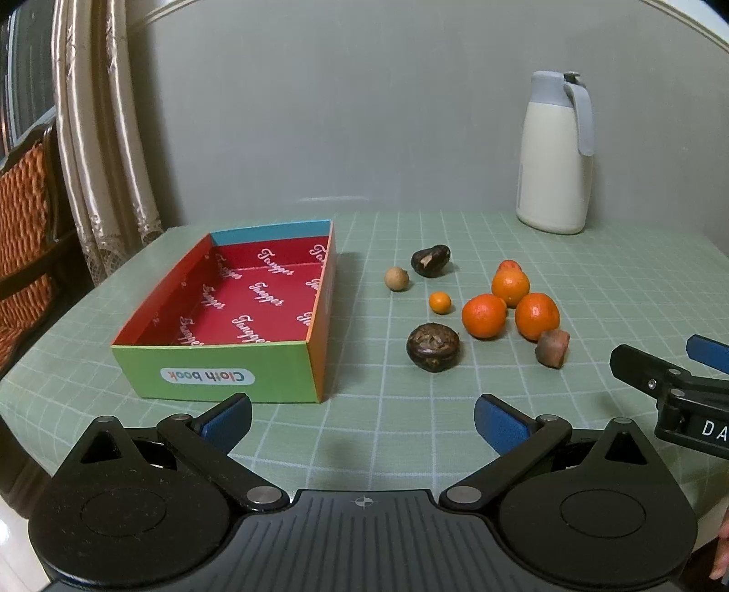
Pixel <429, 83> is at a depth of 0.496 metres.
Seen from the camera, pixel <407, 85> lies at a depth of 0.505 metres.
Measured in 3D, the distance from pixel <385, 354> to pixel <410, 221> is 0.330 metres.
